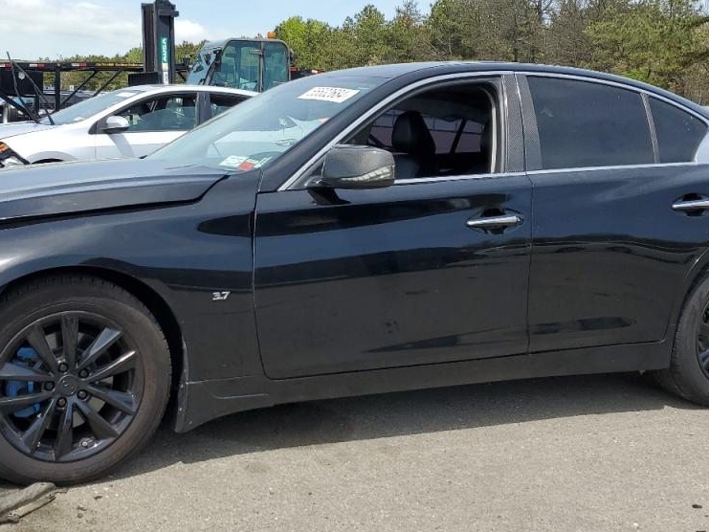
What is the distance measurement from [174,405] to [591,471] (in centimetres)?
183

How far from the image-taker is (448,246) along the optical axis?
379 centimetres

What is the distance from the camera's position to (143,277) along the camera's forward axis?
3266 mm

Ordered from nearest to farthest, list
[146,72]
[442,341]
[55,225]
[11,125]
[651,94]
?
[55,225], [442,341], [651,94], [11,125], [146,72]

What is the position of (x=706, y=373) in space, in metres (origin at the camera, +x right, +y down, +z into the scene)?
(1.77, 0.54, 4.53)

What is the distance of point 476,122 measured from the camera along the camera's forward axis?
13.9 feet

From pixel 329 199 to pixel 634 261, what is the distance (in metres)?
1.58

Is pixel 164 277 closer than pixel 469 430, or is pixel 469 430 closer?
pixel 164 277

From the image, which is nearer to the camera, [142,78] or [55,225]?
[55,225]

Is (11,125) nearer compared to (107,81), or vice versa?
(11,125)

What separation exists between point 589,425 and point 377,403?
1.03m

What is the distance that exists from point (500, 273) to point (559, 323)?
42 centimetres

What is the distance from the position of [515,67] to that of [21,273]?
256 cm

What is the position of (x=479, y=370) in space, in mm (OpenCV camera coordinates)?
(563, 475, 3992)

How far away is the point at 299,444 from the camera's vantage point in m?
3.86

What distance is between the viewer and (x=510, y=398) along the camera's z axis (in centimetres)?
461

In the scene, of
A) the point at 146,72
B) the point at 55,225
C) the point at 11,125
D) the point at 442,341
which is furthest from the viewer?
the point at 146,72

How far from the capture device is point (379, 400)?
4.48m

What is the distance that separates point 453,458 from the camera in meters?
3.79

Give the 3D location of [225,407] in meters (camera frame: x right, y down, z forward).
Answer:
(-0.53, 0.57, 3.50)

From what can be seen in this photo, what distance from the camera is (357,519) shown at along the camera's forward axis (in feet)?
10.5

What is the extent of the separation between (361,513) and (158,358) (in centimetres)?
97

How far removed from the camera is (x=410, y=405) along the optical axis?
4.42 meters
